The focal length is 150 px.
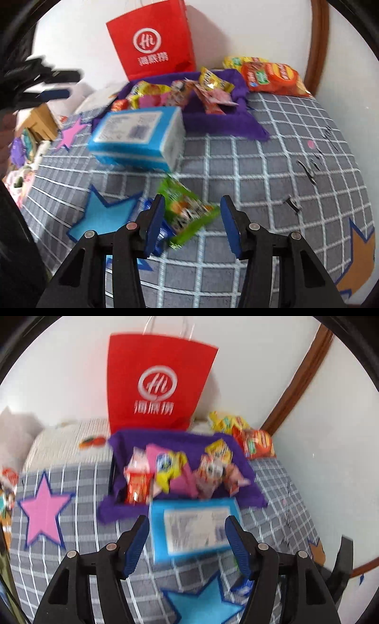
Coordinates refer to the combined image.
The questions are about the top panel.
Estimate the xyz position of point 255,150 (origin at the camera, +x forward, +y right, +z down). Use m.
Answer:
(0.216, 0.098, -0.018)

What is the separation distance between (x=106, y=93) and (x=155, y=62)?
10.19 inches

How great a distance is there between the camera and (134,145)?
0.180m

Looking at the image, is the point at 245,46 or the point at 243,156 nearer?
the point at 243,156

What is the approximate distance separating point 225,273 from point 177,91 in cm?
28.7

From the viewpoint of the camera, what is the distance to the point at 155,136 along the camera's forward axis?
0.181 m

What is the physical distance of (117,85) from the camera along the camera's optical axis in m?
0.500

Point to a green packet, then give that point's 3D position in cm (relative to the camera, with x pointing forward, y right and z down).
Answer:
(189, 210), at (14.5, -0.3, 5.0)

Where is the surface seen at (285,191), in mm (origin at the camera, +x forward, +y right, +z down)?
(167, 126, 41)

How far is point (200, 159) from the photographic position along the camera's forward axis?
22.1cm

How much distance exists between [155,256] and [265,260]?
0.143 m

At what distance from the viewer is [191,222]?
0.469 feet

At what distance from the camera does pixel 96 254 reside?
0.169 feet

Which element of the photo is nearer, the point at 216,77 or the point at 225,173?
the point at 225,173

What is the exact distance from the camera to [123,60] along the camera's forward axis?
1.126ft

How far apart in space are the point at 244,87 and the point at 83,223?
1.322 ft

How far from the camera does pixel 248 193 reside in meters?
0.179

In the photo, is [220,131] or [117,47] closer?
[220,131]
